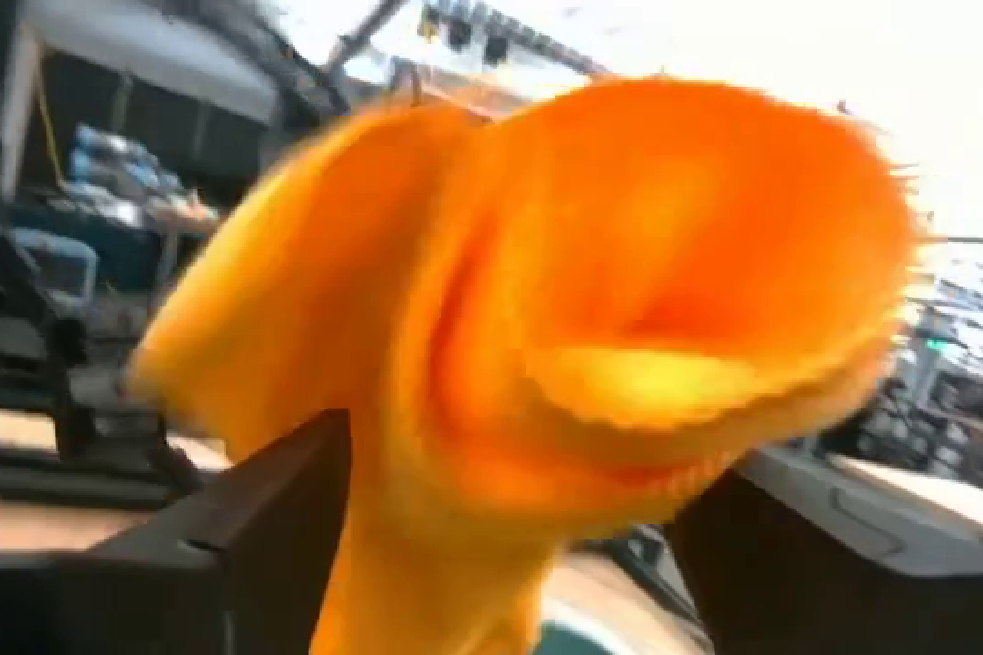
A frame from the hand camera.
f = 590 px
1. Vertical offset of the yellow towel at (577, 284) w.r.t. gripper axis, tool frame.
a) up by 29 mm
b) down by 29 mm
a
2. Work out how far left or right the yellow towel is from the claw. Report lengths in mm.
Right by 12 mm.
3. Estimate the distance between the camera and the yellow towel.
a) 96 mm
b) 51 mm
c) 183 mm
a
